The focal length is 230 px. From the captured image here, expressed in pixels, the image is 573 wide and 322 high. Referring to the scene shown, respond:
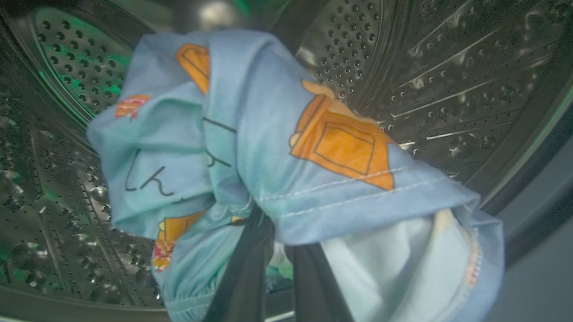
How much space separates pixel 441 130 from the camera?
0.848 ft

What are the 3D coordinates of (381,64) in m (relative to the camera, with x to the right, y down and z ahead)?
(0.144, -0.146, 0.342)

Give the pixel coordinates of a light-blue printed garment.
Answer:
(265,147)

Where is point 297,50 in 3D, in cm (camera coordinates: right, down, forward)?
(1.6, -16.5, 33.5)

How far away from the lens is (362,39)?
1.132 ft

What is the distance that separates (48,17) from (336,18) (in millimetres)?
358

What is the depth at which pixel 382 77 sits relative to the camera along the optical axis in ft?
1.13

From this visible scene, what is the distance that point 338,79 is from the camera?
37.3 cm

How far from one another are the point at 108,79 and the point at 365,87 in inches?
14.86

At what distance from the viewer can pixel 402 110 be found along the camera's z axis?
309 mm

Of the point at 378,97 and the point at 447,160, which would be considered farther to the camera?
the point at 378,97

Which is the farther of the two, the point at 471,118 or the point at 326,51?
the point at 326,51

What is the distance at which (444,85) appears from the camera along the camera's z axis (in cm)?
25.7

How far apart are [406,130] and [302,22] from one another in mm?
205

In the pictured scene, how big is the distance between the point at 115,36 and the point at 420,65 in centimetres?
38.1

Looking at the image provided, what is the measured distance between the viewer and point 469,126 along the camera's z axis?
231 mm

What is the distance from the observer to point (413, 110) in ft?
0.96
